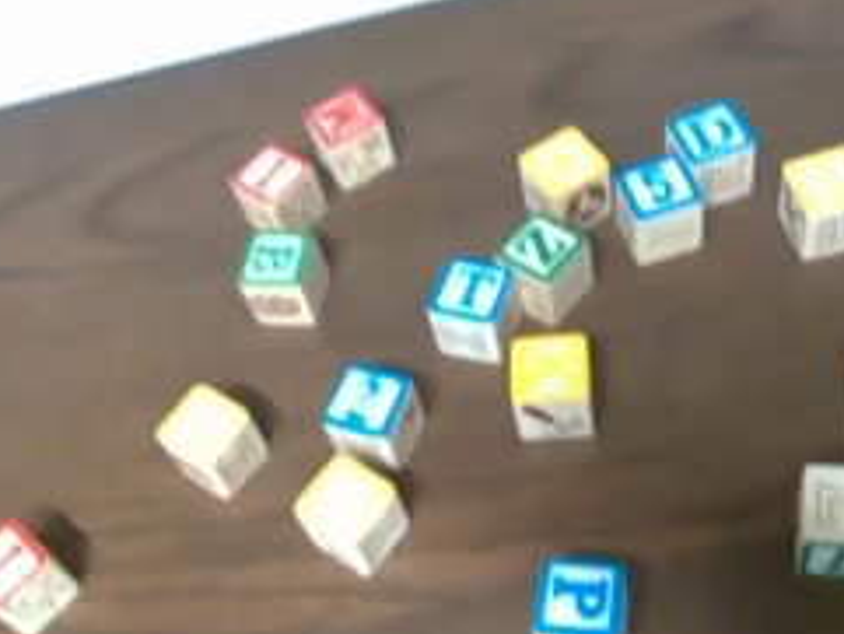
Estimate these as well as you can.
### Could you check if the yellow block at (548, 366) is to the left or right of the green-edged cube at (285, 267) in this image?
right

### Considering the gripper fingers open to 5.5 cm, is the green-edged cube at (285, 267) narrow enough to fit between them?
yes

### To place the green-edged cube at (285, 267) at the yellow block at (548, 366), would a person move it down or up in the picture?
down

